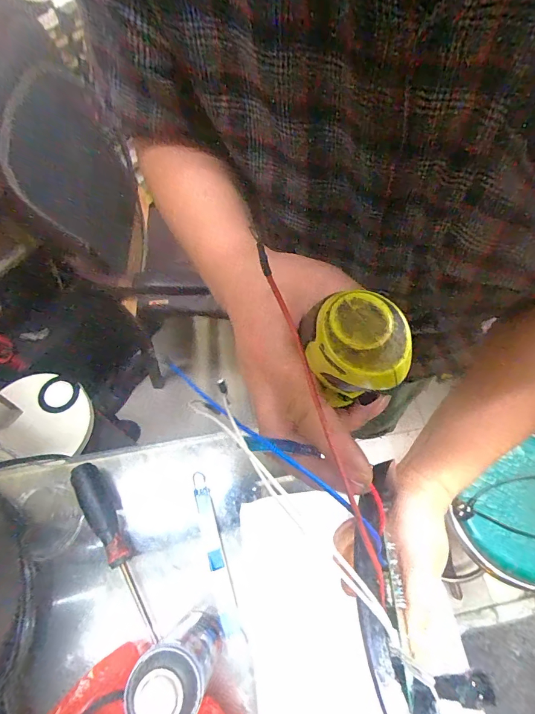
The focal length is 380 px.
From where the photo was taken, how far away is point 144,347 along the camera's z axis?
1.646 meters

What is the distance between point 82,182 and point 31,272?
35.7 cm

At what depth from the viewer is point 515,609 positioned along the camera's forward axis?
1.176 m

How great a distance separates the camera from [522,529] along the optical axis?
77.3 cm

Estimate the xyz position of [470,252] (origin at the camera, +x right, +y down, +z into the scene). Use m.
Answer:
(0.143, -0.073, 0.266)

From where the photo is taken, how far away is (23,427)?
957 millimetres

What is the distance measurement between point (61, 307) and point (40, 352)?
0.164m

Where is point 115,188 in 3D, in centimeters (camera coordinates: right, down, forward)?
(-44.3, -48.7, 111.5)

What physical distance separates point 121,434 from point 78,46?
4.032ft

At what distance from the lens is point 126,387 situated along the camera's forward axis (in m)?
1.578

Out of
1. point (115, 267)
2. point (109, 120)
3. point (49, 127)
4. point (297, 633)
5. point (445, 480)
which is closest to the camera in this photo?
point (445, 480)

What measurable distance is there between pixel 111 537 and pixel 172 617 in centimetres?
10.3

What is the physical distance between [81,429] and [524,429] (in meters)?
1.155

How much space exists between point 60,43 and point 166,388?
3.610ft

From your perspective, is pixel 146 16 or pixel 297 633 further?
pixel 297 633

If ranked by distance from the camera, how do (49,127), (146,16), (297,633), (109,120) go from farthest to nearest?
1. (109,120)
2. (49,127)
3. (297,633)
4. (146,16)

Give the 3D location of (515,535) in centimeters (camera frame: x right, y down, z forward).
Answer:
(51.6, 37.1, 77.2)

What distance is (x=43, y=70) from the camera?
34.02 inches

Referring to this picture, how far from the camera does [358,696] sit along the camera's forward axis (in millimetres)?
367

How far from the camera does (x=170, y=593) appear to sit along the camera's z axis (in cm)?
38.9

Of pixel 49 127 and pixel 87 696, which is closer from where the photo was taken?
pixel 87 696

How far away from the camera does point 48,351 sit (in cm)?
127.7

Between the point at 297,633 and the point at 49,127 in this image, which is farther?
the point at 49,127
